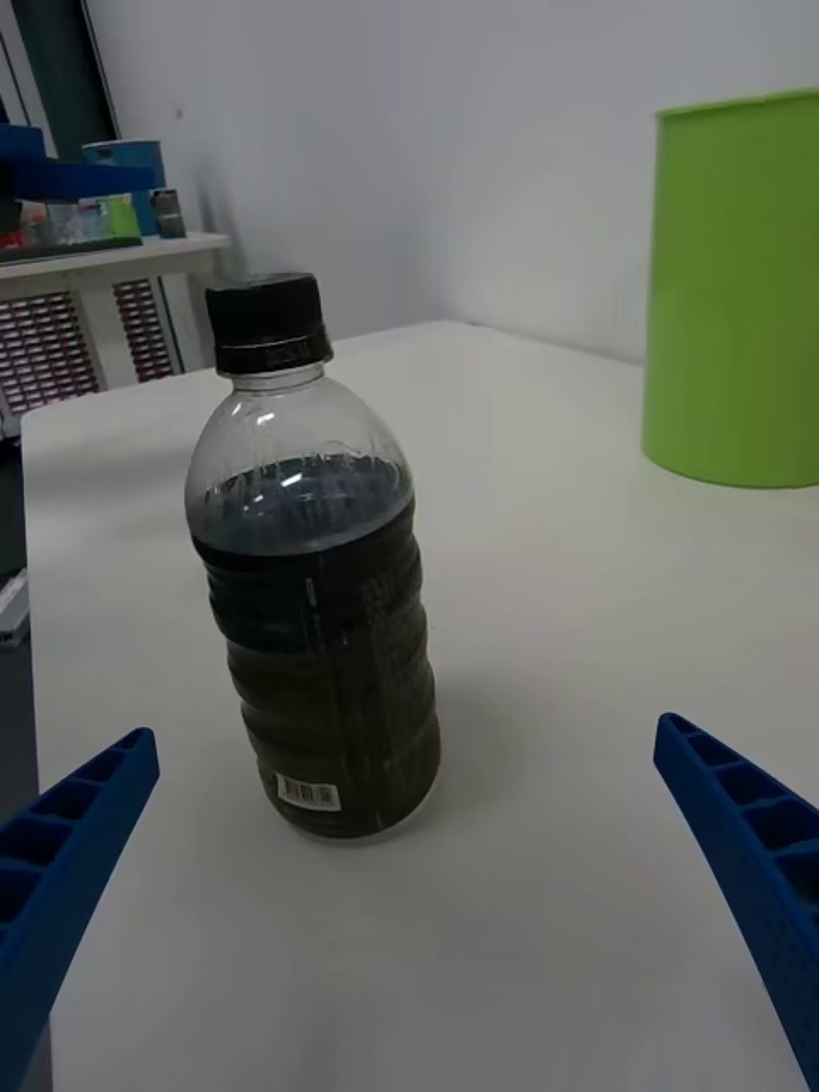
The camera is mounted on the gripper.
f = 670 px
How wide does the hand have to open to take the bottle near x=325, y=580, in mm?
about 61 mm
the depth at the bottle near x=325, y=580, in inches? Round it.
about 7 in
